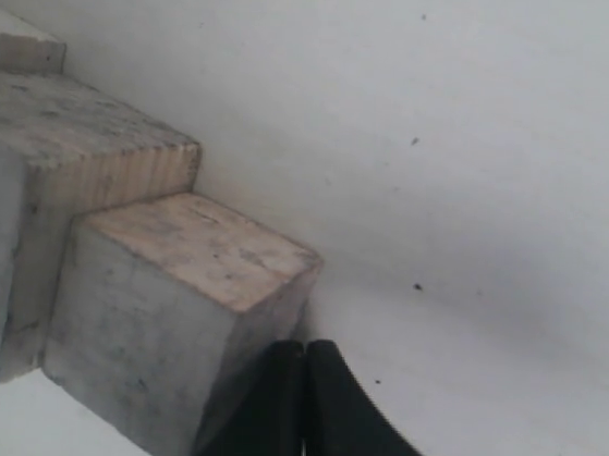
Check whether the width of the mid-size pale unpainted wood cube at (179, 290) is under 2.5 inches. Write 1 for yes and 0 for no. 1
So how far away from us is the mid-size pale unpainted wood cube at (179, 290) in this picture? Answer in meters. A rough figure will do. about 0.10 meters
